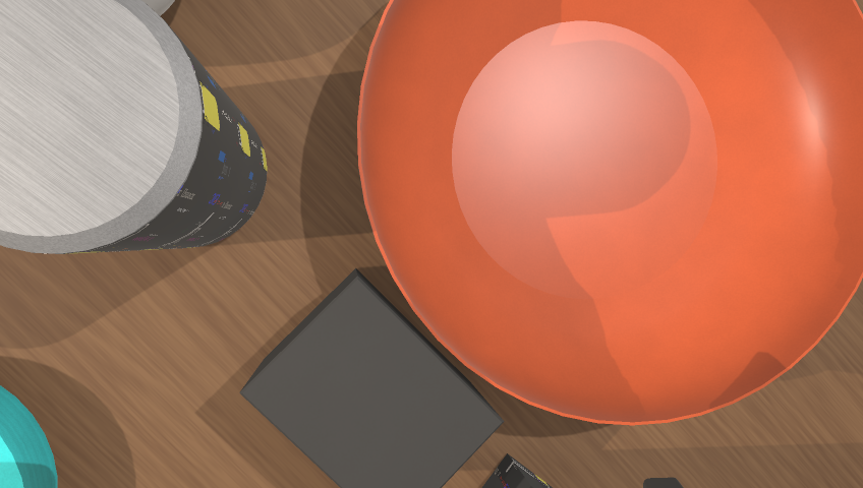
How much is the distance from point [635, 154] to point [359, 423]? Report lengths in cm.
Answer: 18cm
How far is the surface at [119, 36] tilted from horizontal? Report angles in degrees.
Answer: 0°
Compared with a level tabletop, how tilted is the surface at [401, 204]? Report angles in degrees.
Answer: 42°
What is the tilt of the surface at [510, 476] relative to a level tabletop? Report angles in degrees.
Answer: 90°
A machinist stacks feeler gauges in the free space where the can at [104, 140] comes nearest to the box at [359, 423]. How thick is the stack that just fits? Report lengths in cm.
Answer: 5cm
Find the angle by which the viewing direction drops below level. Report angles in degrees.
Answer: 82°
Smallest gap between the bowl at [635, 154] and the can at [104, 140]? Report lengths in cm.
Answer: 4cm
